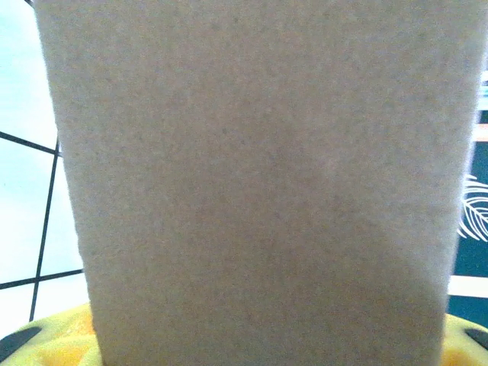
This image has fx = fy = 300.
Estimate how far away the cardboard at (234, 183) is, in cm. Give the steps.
True span ≈ 6.8 cm
Edge pixels: (68, 183), (462, 183)
Span in the image = 462 - 68 = 394 px
Depth = focal length * true span / span in the image = 300 * 6.8 / 394 = 5.2 cm
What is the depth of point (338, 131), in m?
0.05
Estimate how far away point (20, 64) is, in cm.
21.0
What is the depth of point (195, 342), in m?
0.06
